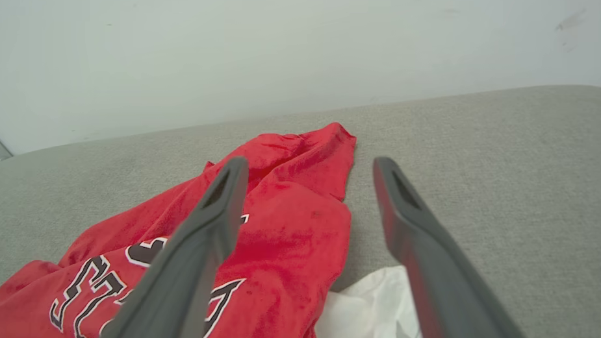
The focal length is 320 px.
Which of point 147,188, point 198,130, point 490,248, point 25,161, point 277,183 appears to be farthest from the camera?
point 25,161

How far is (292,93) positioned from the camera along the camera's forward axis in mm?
669

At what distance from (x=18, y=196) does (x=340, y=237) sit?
1.633ft

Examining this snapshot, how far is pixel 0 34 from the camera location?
0.672m

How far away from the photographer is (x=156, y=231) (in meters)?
0.300

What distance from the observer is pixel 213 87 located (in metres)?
0.687

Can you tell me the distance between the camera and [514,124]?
0.354 metres

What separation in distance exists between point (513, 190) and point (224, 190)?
28.6cm

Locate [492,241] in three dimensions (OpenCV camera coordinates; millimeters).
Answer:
(151, 57, 249)

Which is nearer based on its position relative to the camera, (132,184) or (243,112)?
(132,184)

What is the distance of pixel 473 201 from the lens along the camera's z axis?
280 millimetres

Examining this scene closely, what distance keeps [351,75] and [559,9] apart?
0.371 meters

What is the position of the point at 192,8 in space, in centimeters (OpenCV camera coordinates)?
(-20.5, -30.7, 58.3)

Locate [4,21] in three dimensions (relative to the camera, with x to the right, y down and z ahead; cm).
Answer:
(-64.6, -32.1, 65.0)

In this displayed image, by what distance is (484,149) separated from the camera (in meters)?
0.330

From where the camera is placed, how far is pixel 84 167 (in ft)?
1.608

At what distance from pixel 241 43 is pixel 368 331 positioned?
0.559 m

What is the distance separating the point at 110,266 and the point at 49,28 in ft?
2.152

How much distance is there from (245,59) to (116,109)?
0.371 meters

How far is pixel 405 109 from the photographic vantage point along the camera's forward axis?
43.8 cm

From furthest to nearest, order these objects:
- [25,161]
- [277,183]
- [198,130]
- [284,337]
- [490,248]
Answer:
[25,161] > [198,130] > [277,183] > [490,248] > [284,337]

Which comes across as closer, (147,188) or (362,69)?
(147,188)

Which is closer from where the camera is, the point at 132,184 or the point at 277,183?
the point at 277,183
